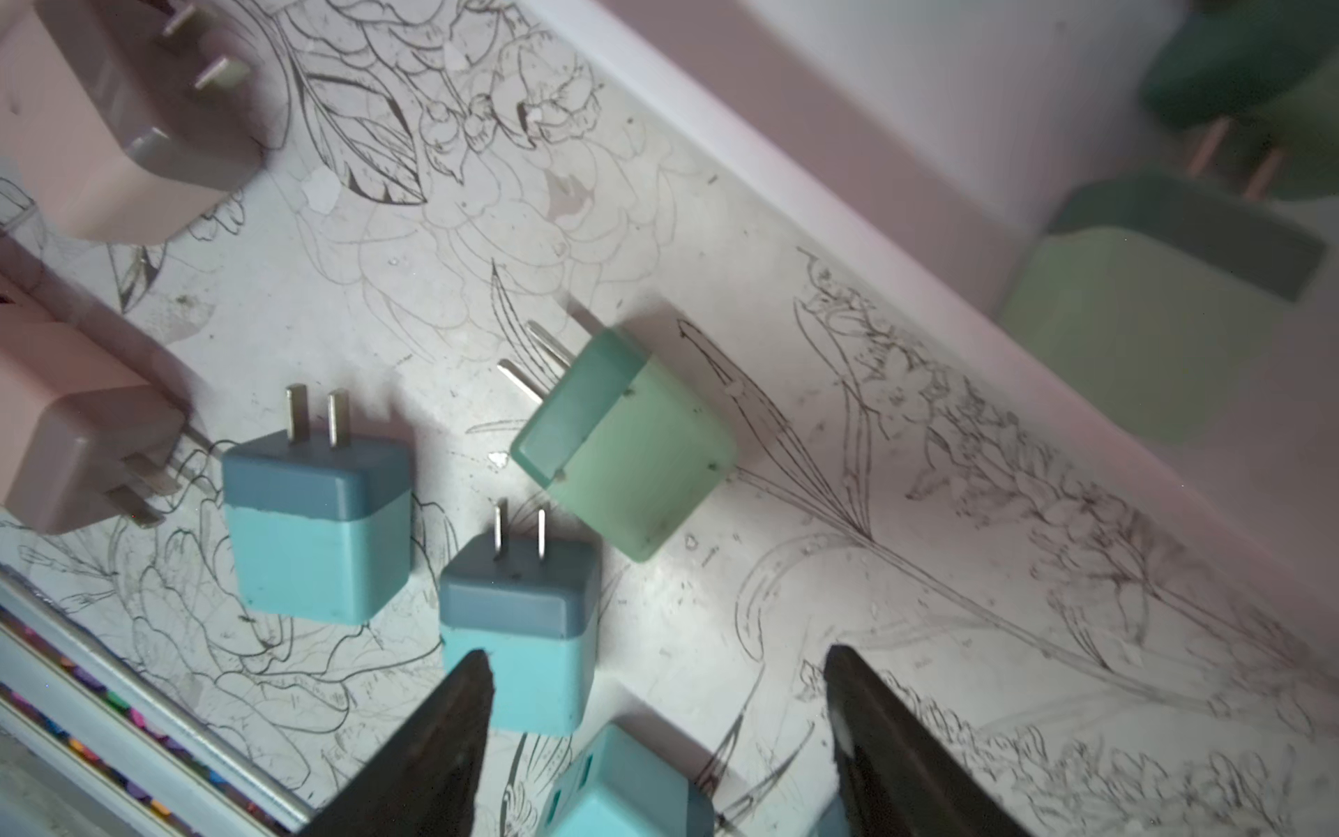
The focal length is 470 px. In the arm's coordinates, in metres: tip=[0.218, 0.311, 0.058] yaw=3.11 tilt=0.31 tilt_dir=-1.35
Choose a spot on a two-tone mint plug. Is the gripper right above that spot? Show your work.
Two-tone mint plug: pixel (625, 446)
Spot straight below the gripper: (676, 555)
Offset right in the picture ≈ -0.011 m
Offset up in the picture ≈ 0.040 m
Picture right, in the arm's axes = (cos(yaw), sin(yaw)) = (cos(3.11), sin(3.11)) = (-1.000, 0.032)
Picture up, in the arm's axes = (-sin(yaw), cos(yaw)) = (-0.032, -1.000)
Move = offset right × picture right + offset up × picture up = -0.011 × (-1.000, 0.032) + 0.040 × (-0.032, -1.000) = (0.010, -0.040) m
Goal = tip + move = (0.218, 0.311) + (0.010, -0.040) = (0.228, 0.271) m
Distance to move = √(0.010² + (-0.040)²) = 0.041 m
Lined up (within 0.02 m)? 0.041 ≥ 0.02, so no
